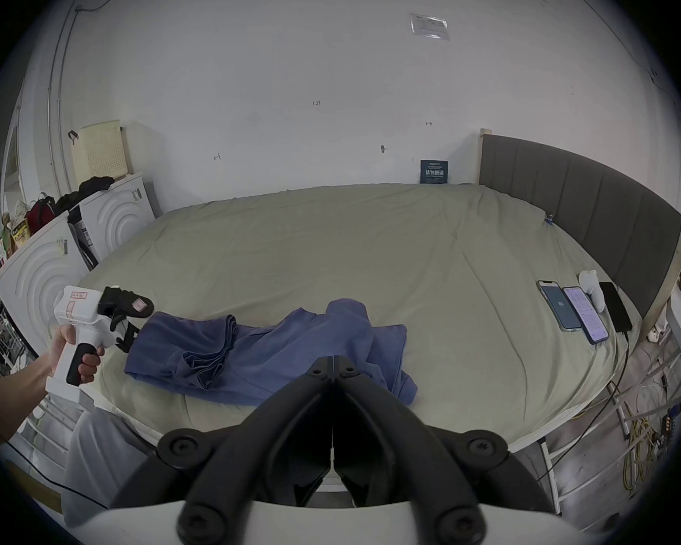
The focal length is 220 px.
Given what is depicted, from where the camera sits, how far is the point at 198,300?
1.314 feet

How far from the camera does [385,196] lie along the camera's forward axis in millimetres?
849

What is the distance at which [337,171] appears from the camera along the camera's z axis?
1156 mm

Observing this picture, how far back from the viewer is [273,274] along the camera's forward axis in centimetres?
46.0

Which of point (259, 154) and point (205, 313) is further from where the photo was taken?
point (259, 154)

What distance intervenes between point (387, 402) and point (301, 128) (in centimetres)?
128.1

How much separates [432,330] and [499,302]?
0.165 metres

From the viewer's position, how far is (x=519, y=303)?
333 millimetres

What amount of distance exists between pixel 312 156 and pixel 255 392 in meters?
1.188

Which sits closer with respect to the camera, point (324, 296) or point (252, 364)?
point (252, 364)

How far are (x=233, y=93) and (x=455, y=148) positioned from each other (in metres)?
1.338

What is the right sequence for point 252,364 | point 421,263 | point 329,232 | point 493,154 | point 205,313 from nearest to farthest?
1. point 252,364
2. point 205,313
3. point 421,263
4. point 329,232
5. point 493,154

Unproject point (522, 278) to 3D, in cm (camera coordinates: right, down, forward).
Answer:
(41.8, 1.6, 38.4)

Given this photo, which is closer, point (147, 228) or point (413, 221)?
point (413, 221)

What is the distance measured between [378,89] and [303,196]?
2.409 feet

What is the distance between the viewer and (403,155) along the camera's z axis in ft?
3.583

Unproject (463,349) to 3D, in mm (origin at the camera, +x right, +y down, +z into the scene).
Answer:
(185, 116, 281)

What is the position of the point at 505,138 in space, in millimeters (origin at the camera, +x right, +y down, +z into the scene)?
(824, -651, 732)

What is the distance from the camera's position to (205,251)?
22.86 inches

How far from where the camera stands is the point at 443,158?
1.086 m

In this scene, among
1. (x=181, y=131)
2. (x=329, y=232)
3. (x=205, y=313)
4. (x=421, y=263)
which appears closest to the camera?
(x=205, y=313)

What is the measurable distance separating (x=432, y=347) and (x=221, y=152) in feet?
4.672

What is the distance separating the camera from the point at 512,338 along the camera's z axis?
276 mm
